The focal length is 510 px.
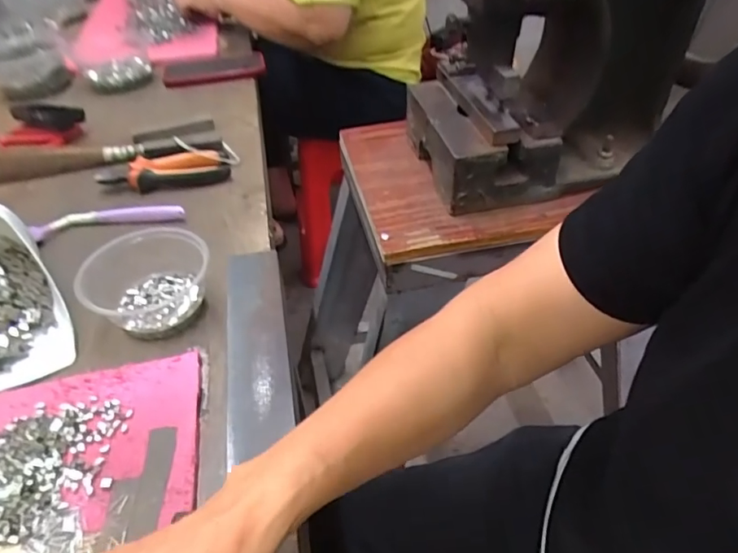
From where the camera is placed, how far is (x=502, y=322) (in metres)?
0.338

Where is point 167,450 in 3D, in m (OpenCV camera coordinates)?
(-0.139, 0.120, 0.352)

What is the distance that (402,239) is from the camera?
0.586 meters

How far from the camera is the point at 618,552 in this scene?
1.037 ft

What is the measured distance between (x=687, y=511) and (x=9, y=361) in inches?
18.91

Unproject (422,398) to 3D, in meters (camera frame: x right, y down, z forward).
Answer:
(0.033, 0.076, 0.318)

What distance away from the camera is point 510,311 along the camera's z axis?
336mm

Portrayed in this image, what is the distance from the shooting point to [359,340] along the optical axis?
1.153 meters

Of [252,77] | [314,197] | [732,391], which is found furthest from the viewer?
[314,197]

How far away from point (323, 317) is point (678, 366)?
828 mm

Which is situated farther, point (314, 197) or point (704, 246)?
point (314, 197)

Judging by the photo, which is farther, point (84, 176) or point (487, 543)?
point (84, 176)

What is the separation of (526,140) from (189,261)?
0.383 meters

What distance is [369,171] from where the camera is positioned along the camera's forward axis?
688mm

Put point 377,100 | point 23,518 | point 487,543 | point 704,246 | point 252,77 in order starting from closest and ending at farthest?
point 704,246
point 23,518
point 487,543
point 252,77
point 377,100

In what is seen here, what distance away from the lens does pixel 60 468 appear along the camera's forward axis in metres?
0.343

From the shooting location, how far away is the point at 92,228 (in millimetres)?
562

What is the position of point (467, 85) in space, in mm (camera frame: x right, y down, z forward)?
(128, -247, 662)

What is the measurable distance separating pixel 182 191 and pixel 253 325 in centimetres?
24.2

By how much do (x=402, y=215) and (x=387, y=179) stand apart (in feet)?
0.257

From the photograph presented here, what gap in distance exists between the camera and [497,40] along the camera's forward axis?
0.555 meters

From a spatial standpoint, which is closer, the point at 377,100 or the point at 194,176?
the point at 194,176

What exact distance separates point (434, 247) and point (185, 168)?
313mm
